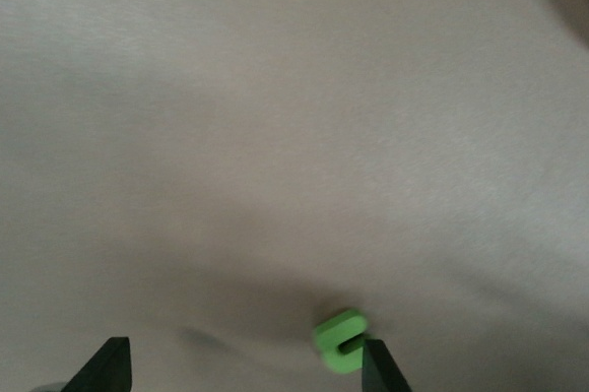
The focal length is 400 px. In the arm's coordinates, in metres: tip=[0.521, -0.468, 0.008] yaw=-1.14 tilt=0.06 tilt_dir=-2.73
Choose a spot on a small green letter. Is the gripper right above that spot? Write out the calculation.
Small green letter: pixel (338, 338)
Spot straight below the gripper: (248, 345)
Offset right in the image ≈ 0.040 m
Offset up in the image ≈ 0.007 m
Image right, in the arm's axes = (cos(yaw), sin(yaw)) = (cos(-1.14), sin(-1.14)) = (0.418, -0.909)
Image up, in the arm's axes = (-sin(yaw), cos(yaw)) = (0.909, 0.418)
Move = offset right × image right + offset up × image up = 0.040 × (0.418, -0.909) + 0.007 × (0.909, 0.418) = (0.023, -0.033) m
New position = tip + move = (0.521, -0.468) + (0.023, -0.033) = (0.544, -0.501) m
Distance to move = √(0.023² + (-0.033)²) = 0.040 m
Lined up (within 0.02 m)? 0.040 ≥ 0.02, so no
